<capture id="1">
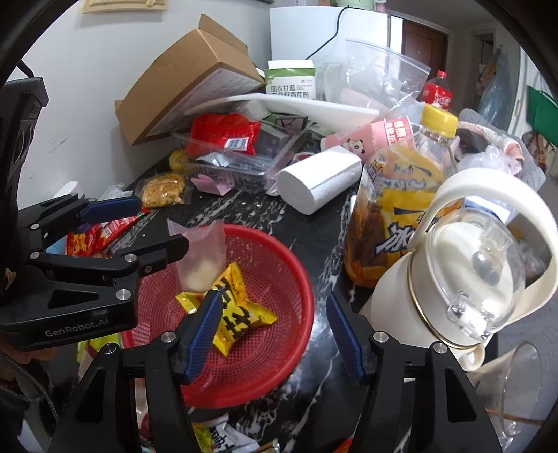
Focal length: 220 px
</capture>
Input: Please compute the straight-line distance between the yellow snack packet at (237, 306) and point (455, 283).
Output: ~167 millimeters
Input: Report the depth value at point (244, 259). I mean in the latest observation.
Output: ~227 millimeters
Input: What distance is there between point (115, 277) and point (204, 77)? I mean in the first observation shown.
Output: ~303 millimeters
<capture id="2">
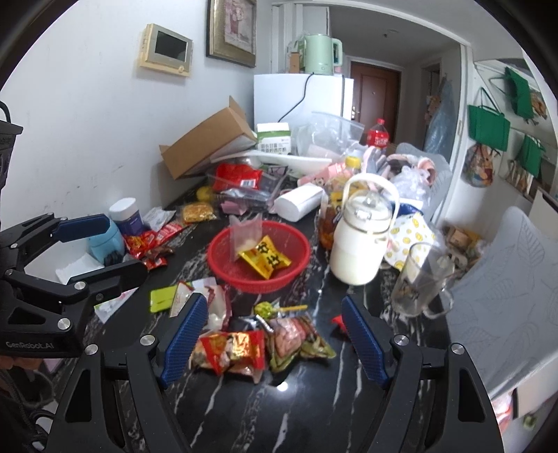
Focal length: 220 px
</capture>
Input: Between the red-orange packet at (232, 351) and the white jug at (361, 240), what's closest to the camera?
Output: the red-orange packet
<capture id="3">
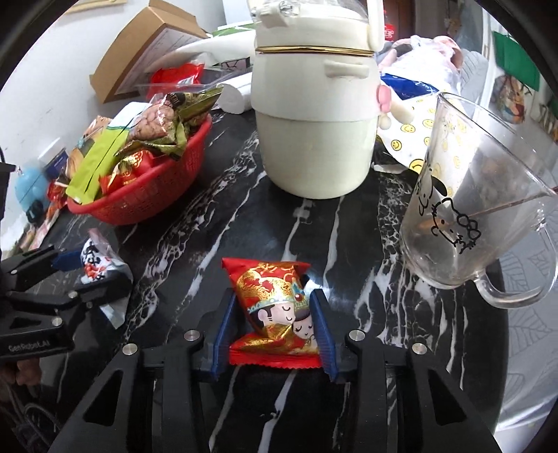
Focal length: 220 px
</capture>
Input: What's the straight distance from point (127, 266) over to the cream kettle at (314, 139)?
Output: ~153 millimeters
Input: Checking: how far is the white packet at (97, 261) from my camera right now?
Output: ~122 millimeters
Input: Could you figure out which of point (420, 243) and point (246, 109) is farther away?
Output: point (246, 109)
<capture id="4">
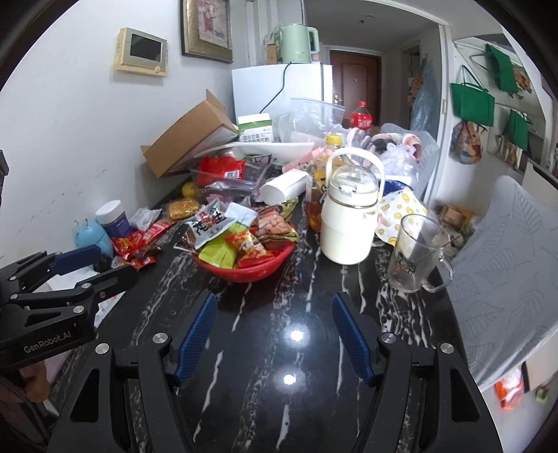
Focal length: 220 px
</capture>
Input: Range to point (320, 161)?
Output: ~375 millimeters
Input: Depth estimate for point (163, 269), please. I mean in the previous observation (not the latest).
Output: ~151 millimeters
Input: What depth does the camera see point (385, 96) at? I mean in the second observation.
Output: ~2699 millimeters
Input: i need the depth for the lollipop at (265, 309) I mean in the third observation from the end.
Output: ~278 millimeters
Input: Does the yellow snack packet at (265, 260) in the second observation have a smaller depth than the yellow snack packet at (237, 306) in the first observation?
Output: no
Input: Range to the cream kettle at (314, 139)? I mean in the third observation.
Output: ~124 millimeters
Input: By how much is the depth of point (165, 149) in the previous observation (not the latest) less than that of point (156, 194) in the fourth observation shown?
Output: 500 millimeters
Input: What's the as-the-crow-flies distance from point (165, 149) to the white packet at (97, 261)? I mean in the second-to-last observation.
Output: ~100 millimeters
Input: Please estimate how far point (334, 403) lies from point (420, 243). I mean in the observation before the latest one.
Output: ~107 millimeters
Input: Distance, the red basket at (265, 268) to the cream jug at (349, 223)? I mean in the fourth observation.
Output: ~141 millimeters
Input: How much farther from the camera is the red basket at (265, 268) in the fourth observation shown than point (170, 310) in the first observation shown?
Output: 89 millimeters
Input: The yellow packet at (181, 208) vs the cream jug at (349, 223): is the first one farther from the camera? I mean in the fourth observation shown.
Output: yes
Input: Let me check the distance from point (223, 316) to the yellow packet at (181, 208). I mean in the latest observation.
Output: ~340 millimeters
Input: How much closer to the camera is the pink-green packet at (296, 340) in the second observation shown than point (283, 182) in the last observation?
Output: 290 millimeters
